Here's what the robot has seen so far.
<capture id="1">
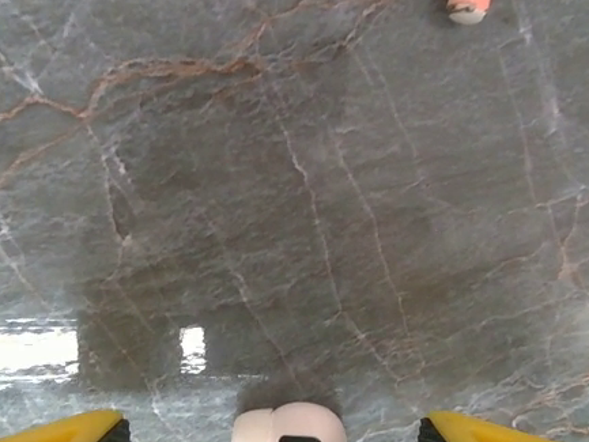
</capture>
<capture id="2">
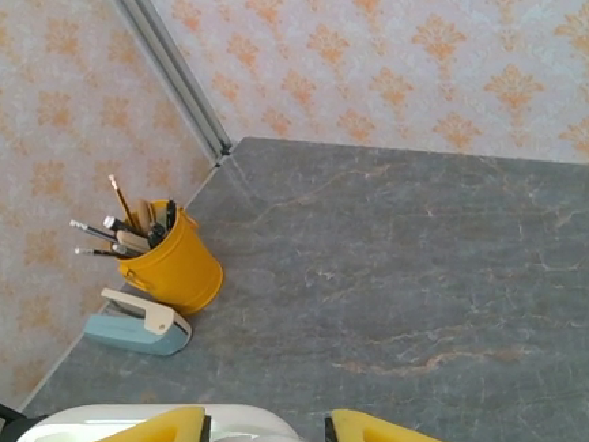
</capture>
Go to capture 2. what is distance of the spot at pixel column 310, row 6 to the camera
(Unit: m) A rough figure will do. About 0.63 m
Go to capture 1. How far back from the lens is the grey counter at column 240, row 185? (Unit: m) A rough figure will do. About 0.09 m
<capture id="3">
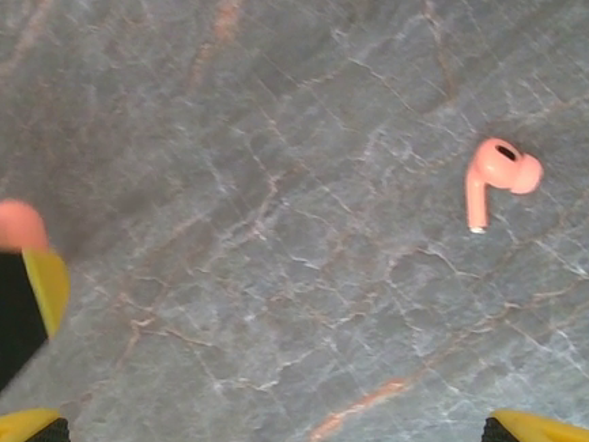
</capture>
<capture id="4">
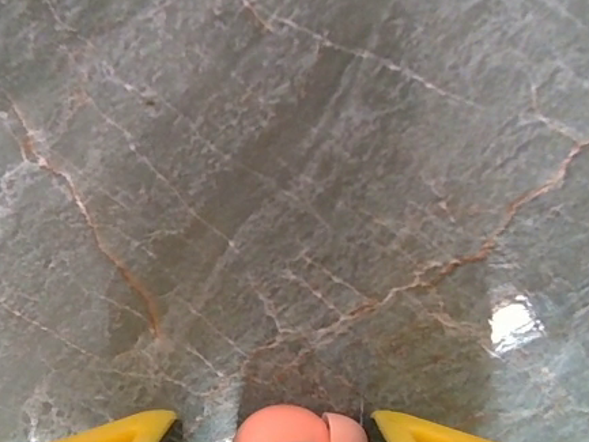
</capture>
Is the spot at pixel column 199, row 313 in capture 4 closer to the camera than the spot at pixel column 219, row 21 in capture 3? Yes
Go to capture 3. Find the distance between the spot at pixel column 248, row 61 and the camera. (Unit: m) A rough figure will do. About 0.23 m
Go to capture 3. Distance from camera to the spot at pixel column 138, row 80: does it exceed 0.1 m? Yes
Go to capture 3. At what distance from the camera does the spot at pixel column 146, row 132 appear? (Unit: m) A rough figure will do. About 0.25 m
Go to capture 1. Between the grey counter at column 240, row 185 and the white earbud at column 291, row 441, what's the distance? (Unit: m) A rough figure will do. About 0.05 m
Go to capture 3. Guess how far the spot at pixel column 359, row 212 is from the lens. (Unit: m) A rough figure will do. About 0.21 m
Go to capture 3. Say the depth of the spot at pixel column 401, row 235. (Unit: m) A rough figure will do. About 0.21 m
